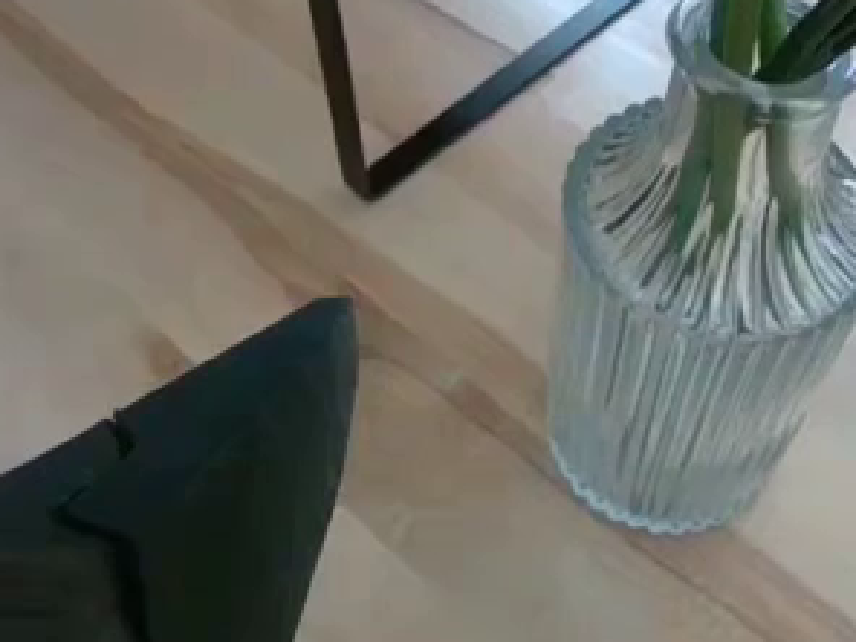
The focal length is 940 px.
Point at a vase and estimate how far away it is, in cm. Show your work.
Position in the image: (718, 209)
Edges: (564, 220), (852, 326)
Apparent size = sqrt((852 - 564)^2 + (326 - 220)^2) = 307 px
Real size ≈ 5.4 cm
Depth = focal length * real size / apparent size = 940 * 5.4 / 307 = 16.5 cm
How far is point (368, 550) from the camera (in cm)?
21.4
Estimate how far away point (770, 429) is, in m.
0.188
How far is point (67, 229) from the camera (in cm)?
26.9
